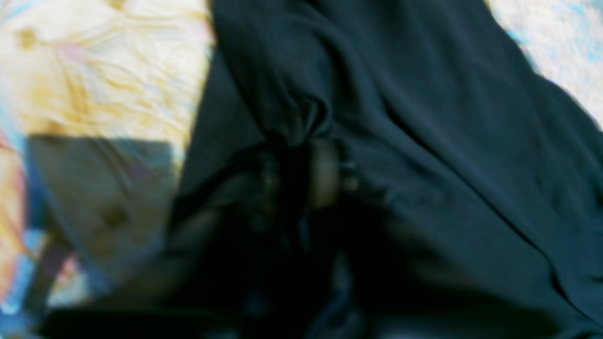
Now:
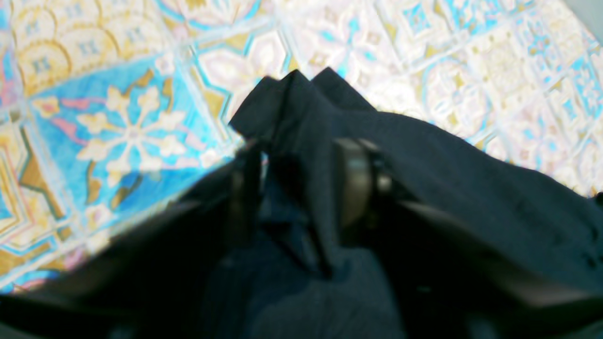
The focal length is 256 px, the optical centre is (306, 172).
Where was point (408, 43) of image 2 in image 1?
out of view
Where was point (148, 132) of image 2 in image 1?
out of view
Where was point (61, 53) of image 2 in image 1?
out of view
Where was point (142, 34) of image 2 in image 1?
out of view
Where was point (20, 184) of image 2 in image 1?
out of view
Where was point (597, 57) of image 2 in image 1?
out of view
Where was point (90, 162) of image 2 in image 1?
out of view
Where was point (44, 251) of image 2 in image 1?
out of view
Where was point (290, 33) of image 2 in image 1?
out of view
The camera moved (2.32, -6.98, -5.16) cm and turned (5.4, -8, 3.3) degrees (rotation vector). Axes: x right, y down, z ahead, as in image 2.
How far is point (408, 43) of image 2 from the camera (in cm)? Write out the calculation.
Same point in image 1: out of view, so can't triangulate
Depth ≈ 24.1 cm
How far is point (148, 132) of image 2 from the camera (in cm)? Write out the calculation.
Same point in image 1: out of view, so can't triangulate
Depth ≈ 16.2 cm
